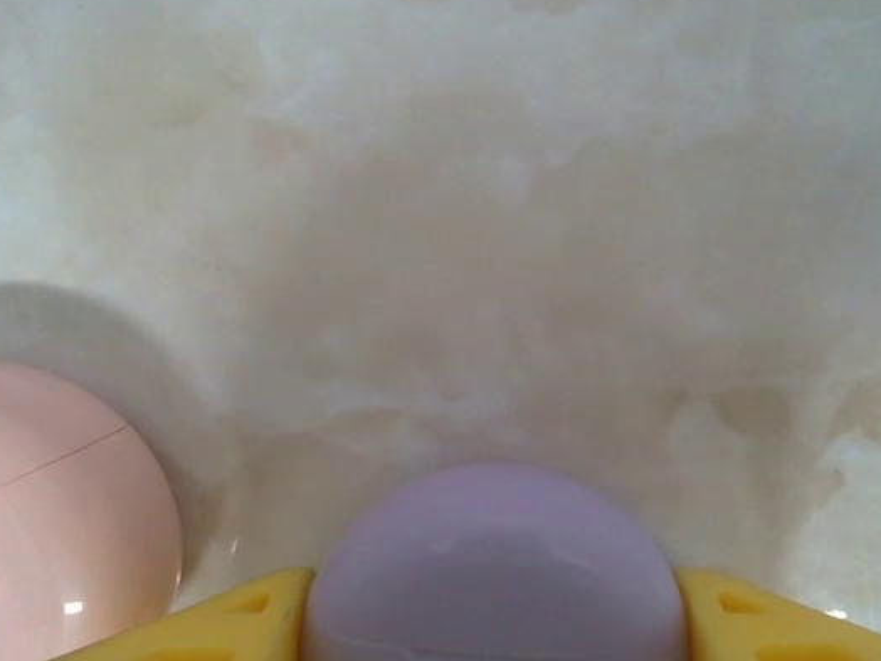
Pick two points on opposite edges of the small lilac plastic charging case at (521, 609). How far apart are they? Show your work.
Actual span ≈ 4.4 cm
Edge pixels: (308, 609), (681, 609)
Apparent span = 681 − 308 = 373 px
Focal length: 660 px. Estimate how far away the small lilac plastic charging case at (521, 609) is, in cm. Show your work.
Distance from the camera = focal length × actual span / apparent span = 660 × 4.4 / 373 = 7.8 cm
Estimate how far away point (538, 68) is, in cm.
8.3
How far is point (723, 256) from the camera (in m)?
0.09
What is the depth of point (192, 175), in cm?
8.8
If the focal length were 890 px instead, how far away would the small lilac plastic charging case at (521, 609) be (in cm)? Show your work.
Distance from the camera = focal length × actual span / apparent span = 890 × 4.4 / 373 = 10.5 cm
